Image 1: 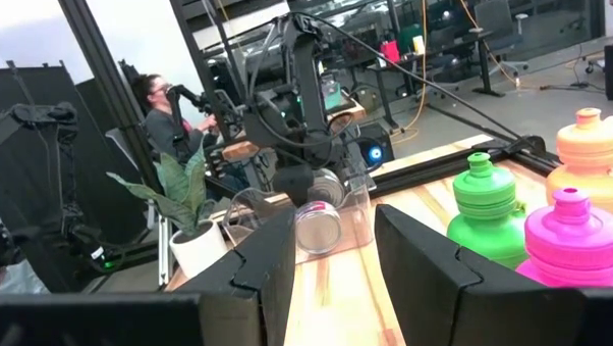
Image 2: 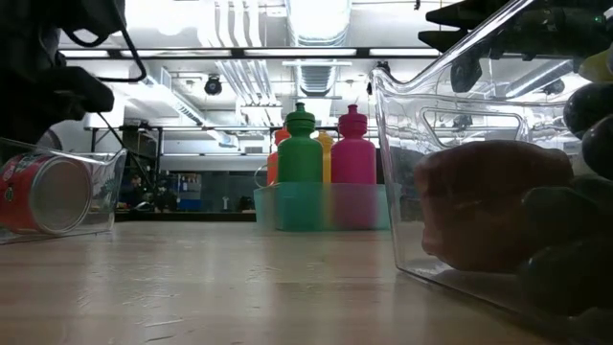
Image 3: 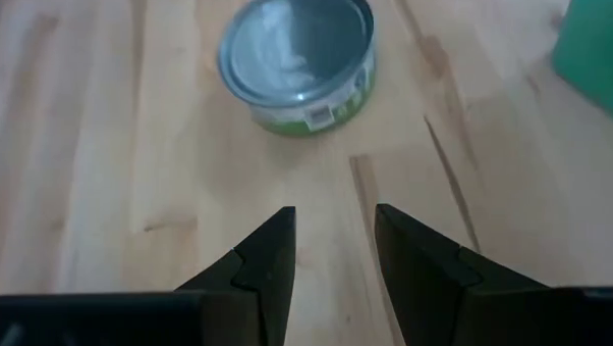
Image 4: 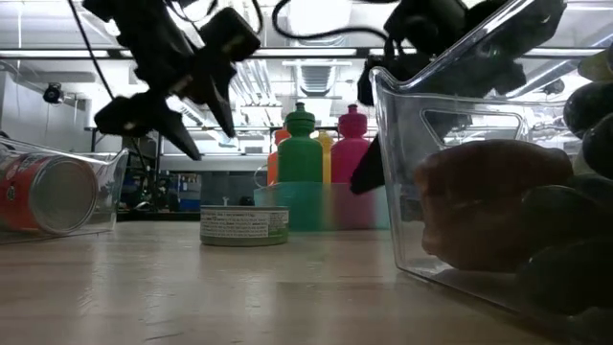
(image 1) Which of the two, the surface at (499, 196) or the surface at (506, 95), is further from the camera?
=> surface at (506, 95)
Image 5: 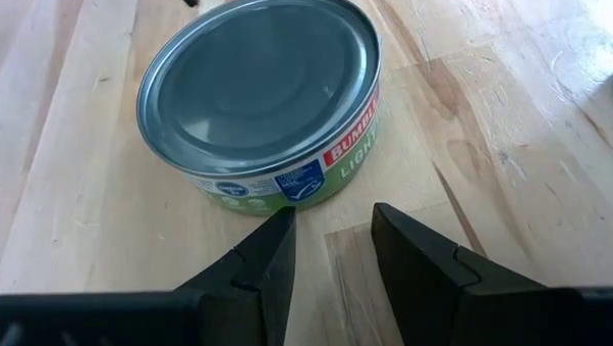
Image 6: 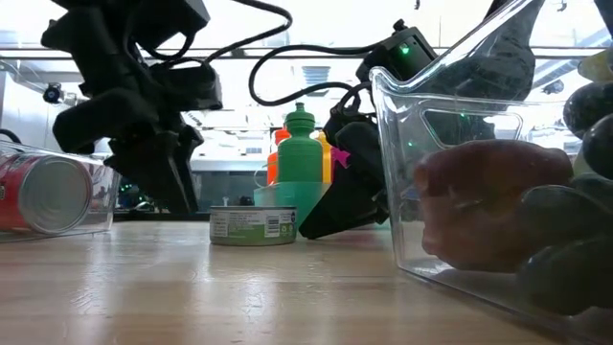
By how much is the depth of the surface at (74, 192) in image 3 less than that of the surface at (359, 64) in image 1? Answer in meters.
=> 4.13
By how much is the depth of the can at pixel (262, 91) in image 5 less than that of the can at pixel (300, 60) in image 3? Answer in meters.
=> 0.07
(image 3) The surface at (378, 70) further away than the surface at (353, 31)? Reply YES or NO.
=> YES
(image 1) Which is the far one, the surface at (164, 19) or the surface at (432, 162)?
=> surface at (164, 19)
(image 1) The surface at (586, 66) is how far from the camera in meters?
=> 3.54
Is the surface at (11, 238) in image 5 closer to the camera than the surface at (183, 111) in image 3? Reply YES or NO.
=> YES
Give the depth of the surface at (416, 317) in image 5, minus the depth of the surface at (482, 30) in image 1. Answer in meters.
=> -3.78
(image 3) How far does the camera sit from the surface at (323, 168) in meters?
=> 0.18
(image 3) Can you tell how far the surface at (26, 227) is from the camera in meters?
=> 0.21
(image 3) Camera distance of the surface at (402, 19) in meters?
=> 0.20
